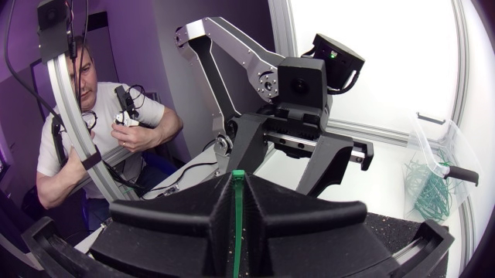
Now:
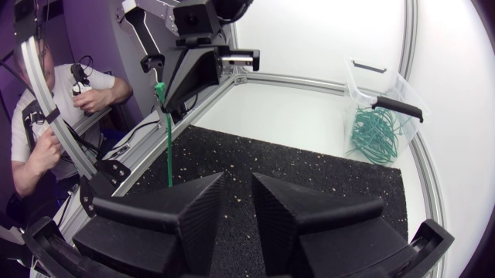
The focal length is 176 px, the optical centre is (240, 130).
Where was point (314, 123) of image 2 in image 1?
[378, 180]
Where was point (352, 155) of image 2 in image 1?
[411, 216]
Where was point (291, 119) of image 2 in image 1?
[357, 175]
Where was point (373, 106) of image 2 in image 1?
[445, 176]
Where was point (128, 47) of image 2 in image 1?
[176, 72]
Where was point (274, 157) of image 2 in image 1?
hidden
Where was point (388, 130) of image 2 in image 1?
[444, 188]
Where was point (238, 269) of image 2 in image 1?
out of view
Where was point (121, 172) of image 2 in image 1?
hidden
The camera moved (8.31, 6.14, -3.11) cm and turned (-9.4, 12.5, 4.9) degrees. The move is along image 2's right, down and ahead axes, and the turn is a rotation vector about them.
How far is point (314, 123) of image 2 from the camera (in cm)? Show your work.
In image 1: (378, 180)
Lens distortion: too large to triangulate
Depth ~ 47.6 cm
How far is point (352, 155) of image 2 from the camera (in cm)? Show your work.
In image 1: (411, 216)
Lens distortion: too large to triangulate
Depth ~ 34.9 cm
